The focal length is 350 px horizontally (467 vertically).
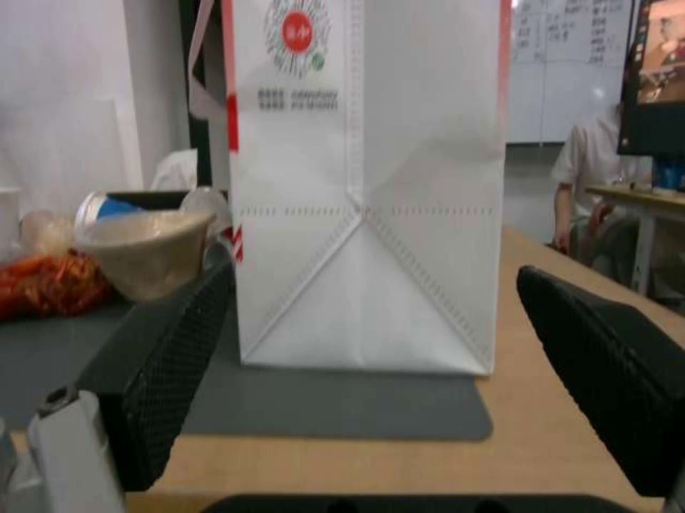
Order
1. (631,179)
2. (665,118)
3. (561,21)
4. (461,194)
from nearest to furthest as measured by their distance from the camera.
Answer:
(461,194) → (665,118) → (631,179) → (561,21)

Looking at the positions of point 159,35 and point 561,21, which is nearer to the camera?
point 159,35

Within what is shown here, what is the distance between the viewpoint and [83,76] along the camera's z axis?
2.602 ft

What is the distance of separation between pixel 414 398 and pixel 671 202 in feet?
3.864

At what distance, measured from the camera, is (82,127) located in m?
0.767

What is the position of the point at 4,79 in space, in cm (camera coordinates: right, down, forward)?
(-79.6, -31.5, 80.4)

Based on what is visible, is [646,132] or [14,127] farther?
[646,132]

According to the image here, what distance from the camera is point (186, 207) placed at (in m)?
0.603

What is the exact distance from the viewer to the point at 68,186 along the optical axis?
80.9 cm

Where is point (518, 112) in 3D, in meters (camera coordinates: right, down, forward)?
(1.200, -0.756, 2.394)

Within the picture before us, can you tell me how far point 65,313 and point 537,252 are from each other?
646 mm

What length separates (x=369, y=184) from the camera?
25.2 cm

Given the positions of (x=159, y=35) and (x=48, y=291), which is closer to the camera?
(x=48, y=291)

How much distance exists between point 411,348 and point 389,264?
0.165 ft

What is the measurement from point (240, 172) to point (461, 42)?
167 mm

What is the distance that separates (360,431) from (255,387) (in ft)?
0.285

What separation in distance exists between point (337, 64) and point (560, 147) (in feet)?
9.236

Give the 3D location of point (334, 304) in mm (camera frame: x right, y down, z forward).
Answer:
(-8, 27, 267)

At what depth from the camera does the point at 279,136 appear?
25.2 cm

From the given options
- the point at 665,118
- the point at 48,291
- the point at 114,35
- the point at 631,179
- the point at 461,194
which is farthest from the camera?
the point at 631,179

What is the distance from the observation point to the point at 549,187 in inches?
109.11

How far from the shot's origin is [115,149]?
2.551ft

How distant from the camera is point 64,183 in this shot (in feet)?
2.746
